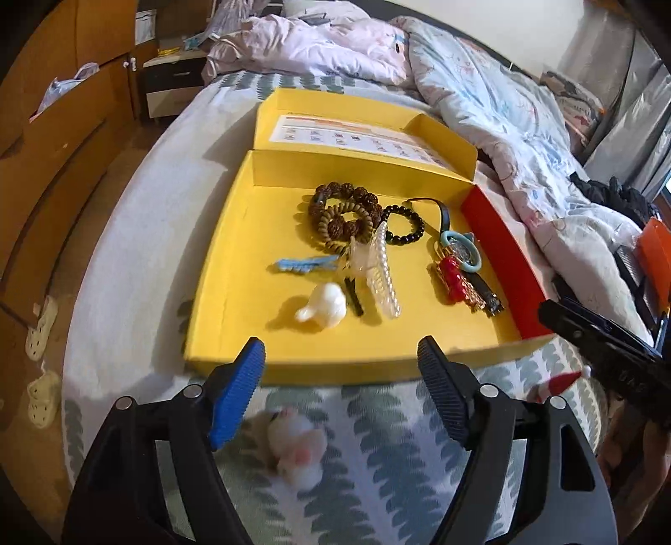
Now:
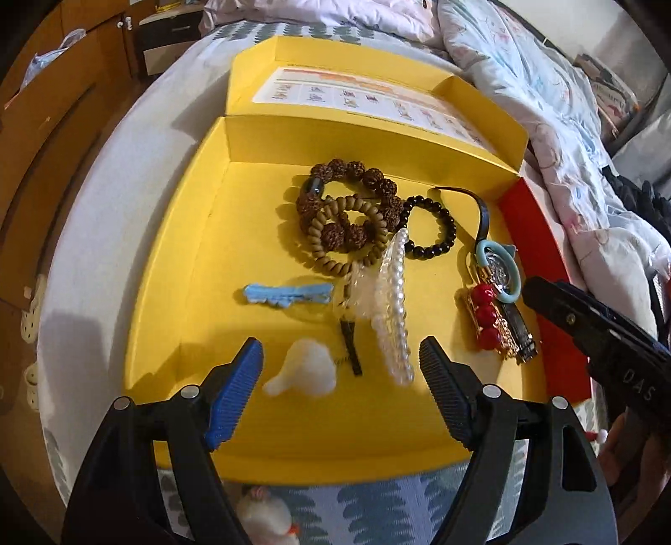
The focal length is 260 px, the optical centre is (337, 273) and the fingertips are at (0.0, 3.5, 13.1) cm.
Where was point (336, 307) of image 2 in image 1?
[341, 271]
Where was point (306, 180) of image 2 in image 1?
[313, 195]
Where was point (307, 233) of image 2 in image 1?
[317, 227]
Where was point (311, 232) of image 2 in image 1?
[320, 225]
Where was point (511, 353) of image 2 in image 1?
[479, 307]
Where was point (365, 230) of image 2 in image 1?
[357, 224]
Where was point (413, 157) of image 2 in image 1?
[389, 178]
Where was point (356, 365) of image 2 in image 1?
[358, 307]
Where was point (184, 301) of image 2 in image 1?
[230, 273]
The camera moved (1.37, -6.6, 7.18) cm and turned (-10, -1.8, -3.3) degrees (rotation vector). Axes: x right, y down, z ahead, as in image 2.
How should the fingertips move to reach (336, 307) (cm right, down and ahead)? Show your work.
Match in image 1: (341, 271)
Lens distortion: small
Corrected for the turn = (341, 271) rotated by (10, 1.8, 3.3) degrees = (351, 226)
Shift in y = 226 - 307 = -81 px
Pixels from centre = 226 - 273 = -47 px
Depth = (focal length · move down - pixels from centre · move ahead) / shift = (260 · (-6.6) - (-47) · 7.18) / (-81) = (-1716 - (-337.46)) / (-81) = -1378.54 / (-81) = 17.0 cm
Right of the camera = (x - centre x) · depth / focal length = (336 - 337) · 17.0 / 260 = -0.1 cm
Down from the camera = (y - centre y) · depth / focal length = (307 - 273) · 17.0 / 260 = 2.2 cm
From the fingertips = (right, down, depth) - fingertips = (-0.1, 2.2, 17.0) - (0.0, 3.5, 13.1) = (-0.1, -1.3, 3.9) cm
Between the fingers? no
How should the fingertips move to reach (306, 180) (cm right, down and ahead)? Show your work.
Match in image 1: (313, 195)
Lens distortion: small
Corrected for the turn = (313, 195) rotated by (10, 1.8, 3.3) degrees = (326, 141)
Shift in y = 141 - 180 = -39 px
Pixels from centre = 141 - 273 = -132 px
Depth = (focal length · move down - pixels from centre · move ahead) / shift = (260 · (-6.6) - (-132) · 7.18) / (-39) = (-1716 - (-947.76)) / (-39) = -768.24 / (-39) = 19.7 cm
Right of the camera ≈ -2.5 cm
Down from the camera ≈ -7.5 cm
From the fingertips = (right, down, depth) - fingertips = (-2.5, -7.5, 19.7) - (0.0, 3.5, 13.1) = (-2.5, -11.0, 6.6) cm
Between the fingers? no
